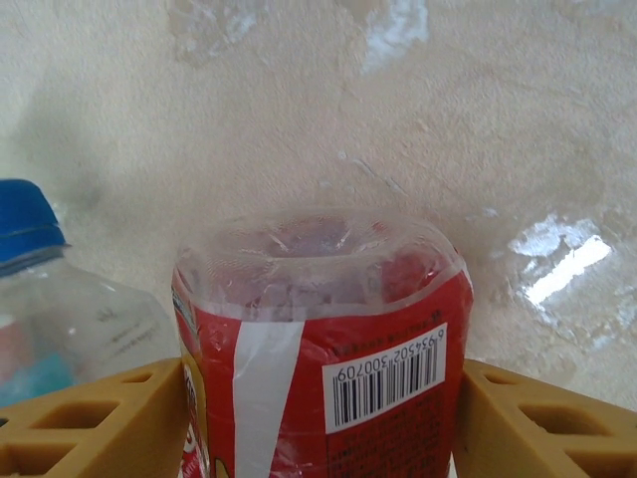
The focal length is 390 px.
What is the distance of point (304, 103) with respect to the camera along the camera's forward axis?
0.113 metres

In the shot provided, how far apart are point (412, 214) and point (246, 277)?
0.194 ft

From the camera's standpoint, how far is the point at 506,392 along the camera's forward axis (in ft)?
0.241

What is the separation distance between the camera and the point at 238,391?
6.5cm

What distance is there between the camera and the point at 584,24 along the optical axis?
0.307ft

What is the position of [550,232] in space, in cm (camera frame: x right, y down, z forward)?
(6.3, -0.1, 10.4)

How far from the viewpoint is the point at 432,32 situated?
0.332 feet

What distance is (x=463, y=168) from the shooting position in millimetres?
106

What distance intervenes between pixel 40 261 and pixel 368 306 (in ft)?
0.315

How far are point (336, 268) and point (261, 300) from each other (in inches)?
0.57

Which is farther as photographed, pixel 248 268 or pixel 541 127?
pixel 541 127

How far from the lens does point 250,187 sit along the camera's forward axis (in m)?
0.121

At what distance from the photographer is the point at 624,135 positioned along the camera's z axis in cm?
9.6

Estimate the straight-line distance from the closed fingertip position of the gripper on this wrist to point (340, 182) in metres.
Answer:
0.054

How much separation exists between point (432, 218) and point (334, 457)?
68 millimetres

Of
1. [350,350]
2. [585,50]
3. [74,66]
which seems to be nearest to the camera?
[350,350]

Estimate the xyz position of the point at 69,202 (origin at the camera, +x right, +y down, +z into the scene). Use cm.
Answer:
(-8.8, -1.2, 13.9)

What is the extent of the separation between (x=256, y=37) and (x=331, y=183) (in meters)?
0.047

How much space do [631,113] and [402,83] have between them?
0.056 m

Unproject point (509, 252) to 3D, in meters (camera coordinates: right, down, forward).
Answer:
(0.053, 0.004, 0.108)

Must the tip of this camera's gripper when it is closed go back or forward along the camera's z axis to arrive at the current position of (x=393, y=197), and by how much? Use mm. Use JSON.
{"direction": "forward", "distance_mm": 18}

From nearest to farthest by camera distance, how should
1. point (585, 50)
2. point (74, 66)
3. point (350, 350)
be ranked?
point (350, 350), point (585, 50), point (74, 66)

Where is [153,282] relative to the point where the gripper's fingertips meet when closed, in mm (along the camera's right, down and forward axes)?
(-58, -18, 43)

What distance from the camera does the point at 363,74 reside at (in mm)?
107

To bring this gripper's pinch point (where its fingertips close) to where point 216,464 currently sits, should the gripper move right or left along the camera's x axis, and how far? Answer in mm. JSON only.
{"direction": "left", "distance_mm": 19}

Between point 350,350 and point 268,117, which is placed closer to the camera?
point 350,350
